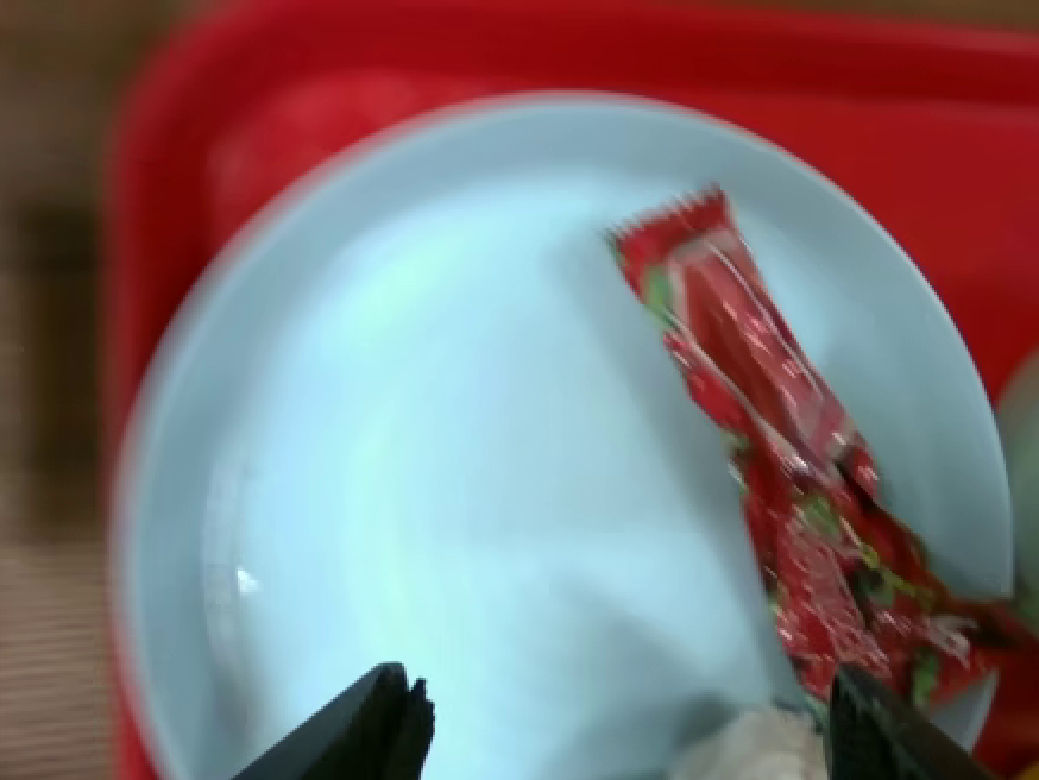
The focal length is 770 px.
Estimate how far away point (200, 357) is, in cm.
14.3
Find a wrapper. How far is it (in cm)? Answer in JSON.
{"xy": [866, 609], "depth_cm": 17.6}
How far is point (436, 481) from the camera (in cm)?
16.6
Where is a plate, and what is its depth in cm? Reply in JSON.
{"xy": [426, 491], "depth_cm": 16.5}
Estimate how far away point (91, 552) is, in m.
0.156
